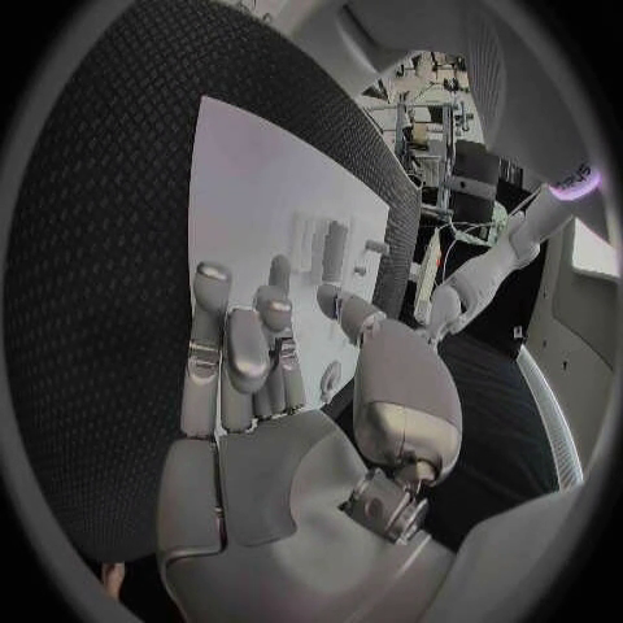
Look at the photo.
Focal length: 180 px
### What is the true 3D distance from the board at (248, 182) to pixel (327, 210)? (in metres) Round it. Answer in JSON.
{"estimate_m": 0.11}

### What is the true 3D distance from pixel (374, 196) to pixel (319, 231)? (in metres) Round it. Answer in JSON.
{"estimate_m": 0.16}

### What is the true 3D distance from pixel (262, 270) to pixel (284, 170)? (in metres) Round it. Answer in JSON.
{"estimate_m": 0.09}

